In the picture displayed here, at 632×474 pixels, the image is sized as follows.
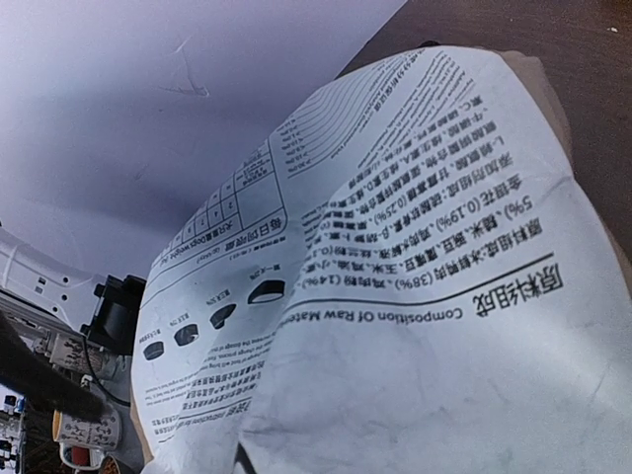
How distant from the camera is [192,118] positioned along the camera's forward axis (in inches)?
18.77

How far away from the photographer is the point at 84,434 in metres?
0.398

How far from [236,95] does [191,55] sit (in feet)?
0.324

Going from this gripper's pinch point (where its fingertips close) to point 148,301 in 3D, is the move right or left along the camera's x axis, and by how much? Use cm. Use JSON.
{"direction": "left", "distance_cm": 10.2}

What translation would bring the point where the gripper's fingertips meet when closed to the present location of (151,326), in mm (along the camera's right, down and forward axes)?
(-93, -5, 68)

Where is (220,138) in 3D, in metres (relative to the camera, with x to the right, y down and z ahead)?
(-0.163, -0.156, 0.513)

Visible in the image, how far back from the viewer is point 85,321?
0.936 feet

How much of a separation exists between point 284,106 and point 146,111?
0.743 feet

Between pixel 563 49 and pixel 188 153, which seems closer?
pixel 563 49

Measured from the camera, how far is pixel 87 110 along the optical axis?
391 millimetres

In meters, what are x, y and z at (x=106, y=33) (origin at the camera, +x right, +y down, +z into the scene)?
(-0.308, -0.289, 0.350)

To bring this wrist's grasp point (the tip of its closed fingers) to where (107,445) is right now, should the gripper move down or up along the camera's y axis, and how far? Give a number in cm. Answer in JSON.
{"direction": "down", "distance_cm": 31.6}

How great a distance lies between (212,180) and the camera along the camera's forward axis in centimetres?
54.0

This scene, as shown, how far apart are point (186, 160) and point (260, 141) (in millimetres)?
128

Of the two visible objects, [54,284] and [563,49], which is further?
[54,284]

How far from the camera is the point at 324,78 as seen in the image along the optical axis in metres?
0.536

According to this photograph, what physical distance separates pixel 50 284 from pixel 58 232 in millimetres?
262

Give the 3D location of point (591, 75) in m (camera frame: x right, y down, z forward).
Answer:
(0.241, -0.142, 0.207)

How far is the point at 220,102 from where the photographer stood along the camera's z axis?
485mm

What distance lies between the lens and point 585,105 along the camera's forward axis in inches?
8.05

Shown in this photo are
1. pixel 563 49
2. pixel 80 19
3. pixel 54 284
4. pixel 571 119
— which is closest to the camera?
pixel 571 119

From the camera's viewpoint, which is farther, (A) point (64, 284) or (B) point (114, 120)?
(B) point (114, 120)

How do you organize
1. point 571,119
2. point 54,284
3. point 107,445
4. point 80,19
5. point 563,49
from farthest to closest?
point 107,445 > point 80,19 > point 54,284 > point 563,49 > point 571,119

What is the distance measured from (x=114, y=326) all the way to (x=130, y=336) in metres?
0.021

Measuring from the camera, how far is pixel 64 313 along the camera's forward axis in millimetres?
273

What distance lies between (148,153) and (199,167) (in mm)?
89

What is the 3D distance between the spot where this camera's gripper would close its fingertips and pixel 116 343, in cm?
31.3
